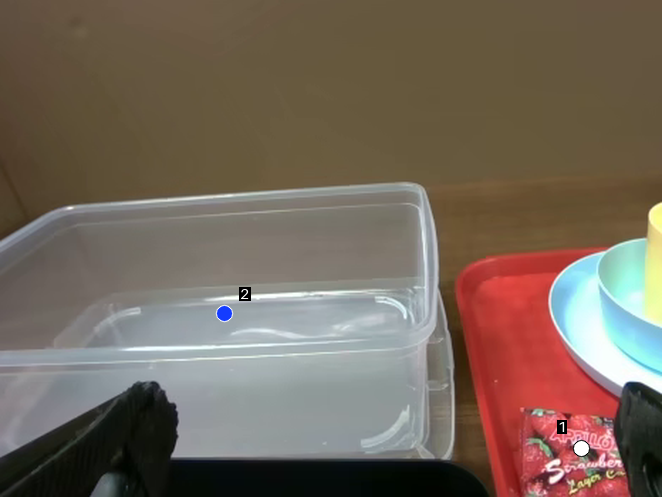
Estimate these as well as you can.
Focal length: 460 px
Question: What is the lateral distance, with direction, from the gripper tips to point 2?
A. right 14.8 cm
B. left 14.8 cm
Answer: B

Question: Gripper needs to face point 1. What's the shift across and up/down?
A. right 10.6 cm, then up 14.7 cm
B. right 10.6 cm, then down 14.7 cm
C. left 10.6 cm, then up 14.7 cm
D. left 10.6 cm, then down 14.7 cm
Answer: B

